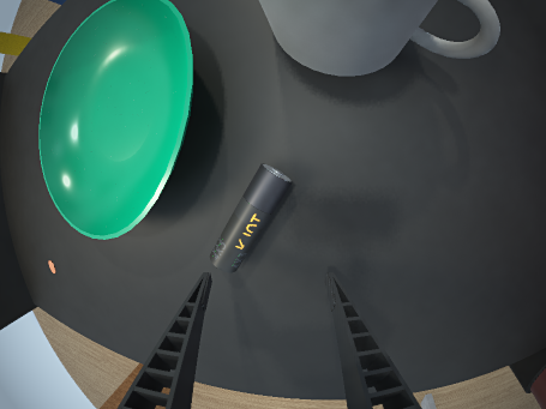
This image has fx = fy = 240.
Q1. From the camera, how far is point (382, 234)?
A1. 14.0 centimetres

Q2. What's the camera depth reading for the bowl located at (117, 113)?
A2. 15.7 centimetres

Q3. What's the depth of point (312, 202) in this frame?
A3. 14.5 centimetres

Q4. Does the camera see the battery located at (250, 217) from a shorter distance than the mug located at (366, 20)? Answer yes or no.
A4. no

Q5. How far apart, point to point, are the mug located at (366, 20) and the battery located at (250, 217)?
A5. 11.2 centimetres

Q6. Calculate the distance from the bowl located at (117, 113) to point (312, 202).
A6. 17.2 centimetres

